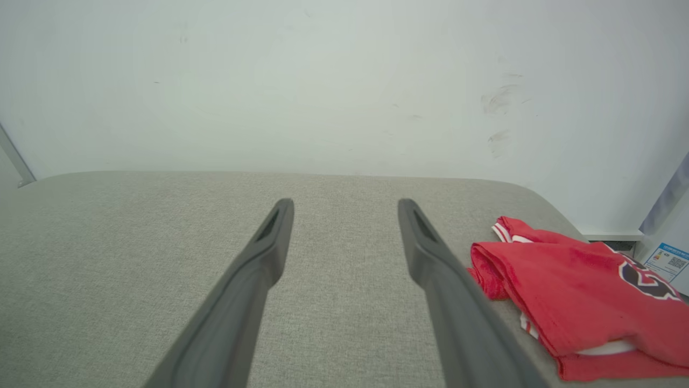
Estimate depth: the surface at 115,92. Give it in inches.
26.5 in.
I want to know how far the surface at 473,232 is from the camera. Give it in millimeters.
358 mm.
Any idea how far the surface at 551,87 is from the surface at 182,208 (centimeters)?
79.3 cm.
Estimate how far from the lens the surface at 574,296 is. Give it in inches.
9.1 in.
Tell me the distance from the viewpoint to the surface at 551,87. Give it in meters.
0.581 m.
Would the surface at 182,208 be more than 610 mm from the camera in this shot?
No.
